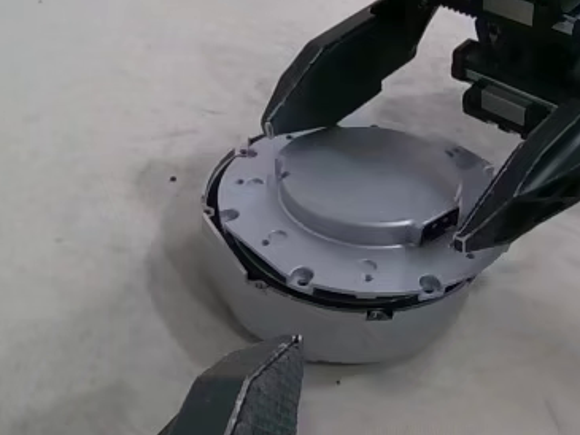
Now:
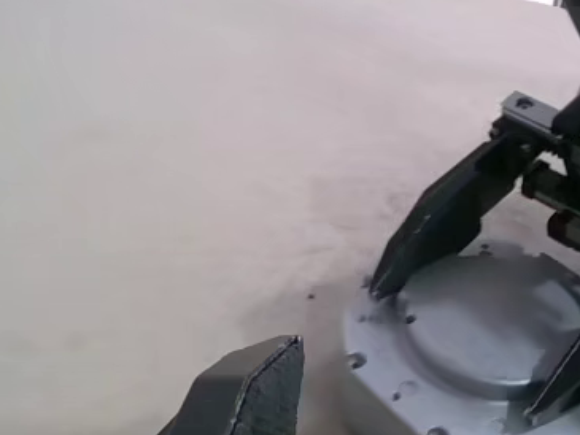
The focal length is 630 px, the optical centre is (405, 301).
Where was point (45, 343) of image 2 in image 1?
out of view
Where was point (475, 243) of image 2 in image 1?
[344, 123]
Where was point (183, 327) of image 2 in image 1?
[29, 209]
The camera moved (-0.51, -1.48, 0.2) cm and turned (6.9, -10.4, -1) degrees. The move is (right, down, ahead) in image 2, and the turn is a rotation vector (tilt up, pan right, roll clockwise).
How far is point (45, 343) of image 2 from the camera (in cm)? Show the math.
Match in image 1: out of view, so can't triangulate
Depth by eye ~ 19.7 cm
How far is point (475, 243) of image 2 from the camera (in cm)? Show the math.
Match in image 1: (344, 123)
Lens distortion: small
Corrected for the turn = (344, 123) rotated by (-6.9, 10.4, 1) degrees = (461, 203)
Shift in y = 203 - 243 = -40 px
Pixels from centre = 203 - 301 = -98 px
Depth = (focal length * move down - pixels from centre * move ahead) / shift = (630 * (-1.48) - (-98) * 0.2) / (-40) = (-932.4 - (-19.6)) / (-40) = -912.8 / (-40) = 22.8 cm
